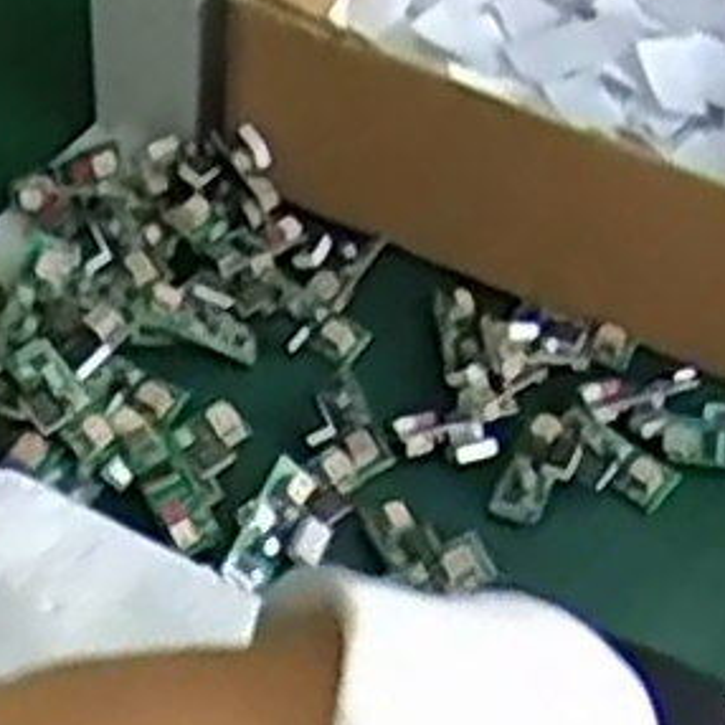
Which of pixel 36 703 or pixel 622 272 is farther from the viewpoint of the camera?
pixel 622 272

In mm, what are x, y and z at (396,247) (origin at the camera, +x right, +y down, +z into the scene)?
(11, -38, 536)

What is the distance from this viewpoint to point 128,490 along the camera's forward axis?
44.8 centimetres

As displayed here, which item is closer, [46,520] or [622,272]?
[46,520]

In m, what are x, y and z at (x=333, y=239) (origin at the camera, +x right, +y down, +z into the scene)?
(-0.009, -0.040, 0.527)

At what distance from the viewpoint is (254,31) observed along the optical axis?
0.504m

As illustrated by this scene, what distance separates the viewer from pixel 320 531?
441 millimetres

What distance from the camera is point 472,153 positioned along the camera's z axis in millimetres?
501

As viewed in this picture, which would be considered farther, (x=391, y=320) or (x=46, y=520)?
(x=391, y=320)

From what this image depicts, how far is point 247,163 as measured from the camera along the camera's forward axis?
524 millimetres

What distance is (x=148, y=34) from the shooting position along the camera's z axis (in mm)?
531

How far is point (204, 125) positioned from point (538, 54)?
118 mm

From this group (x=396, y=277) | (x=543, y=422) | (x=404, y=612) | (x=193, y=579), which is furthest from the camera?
(x=396, y=277)

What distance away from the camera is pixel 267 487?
1.466ft

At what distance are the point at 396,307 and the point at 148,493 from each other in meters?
0.112

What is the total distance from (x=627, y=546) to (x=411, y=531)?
2.82 inches

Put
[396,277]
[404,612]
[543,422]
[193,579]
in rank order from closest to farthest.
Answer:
[404,612], [193,579], [543,422], [396,277]

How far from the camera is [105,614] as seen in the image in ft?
1.359

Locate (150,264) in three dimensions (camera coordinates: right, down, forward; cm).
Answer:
(-6.5, -3.0, 50.3)

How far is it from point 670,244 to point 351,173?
10.6cm

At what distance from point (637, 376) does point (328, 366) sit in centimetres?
10.1

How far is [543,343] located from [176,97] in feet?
0.489

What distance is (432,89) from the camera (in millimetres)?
490
